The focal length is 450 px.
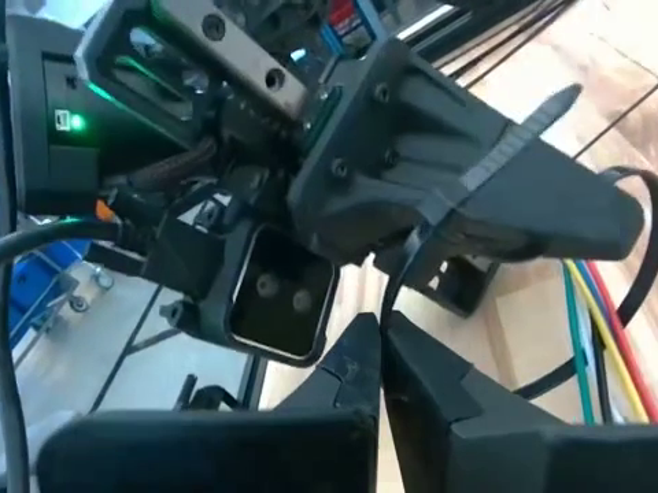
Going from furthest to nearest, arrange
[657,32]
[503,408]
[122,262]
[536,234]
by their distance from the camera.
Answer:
[657,32] > [122,262] > [536,234] > [503,408]

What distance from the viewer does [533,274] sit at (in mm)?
204

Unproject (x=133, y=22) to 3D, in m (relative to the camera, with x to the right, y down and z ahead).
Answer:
(-0.045, -0.052, 0.103)

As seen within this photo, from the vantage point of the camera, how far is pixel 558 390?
0.160m

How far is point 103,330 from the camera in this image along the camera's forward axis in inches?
102.13

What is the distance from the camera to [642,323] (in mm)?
160

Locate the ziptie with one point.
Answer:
(403, 267)

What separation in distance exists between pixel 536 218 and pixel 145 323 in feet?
8.093

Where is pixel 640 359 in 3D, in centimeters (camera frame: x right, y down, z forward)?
(10.9, 4.0, 15.2)

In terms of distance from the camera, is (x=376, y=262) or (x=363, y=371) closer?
(x=363, y=371)

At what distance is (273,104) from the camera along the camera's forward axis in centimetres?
12.6

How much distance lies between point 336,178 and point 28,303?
11.098 feet

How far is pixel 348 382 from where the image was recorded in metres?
0.067

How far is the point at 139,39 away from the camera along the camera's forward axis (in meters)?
0.113

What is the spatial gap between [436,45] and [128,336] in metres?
2.317

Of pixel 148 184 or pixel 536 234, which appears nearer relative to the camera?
pixel 536 234

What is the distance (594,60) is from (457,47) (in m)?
0.185

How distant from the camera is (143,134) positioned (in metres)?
0.180
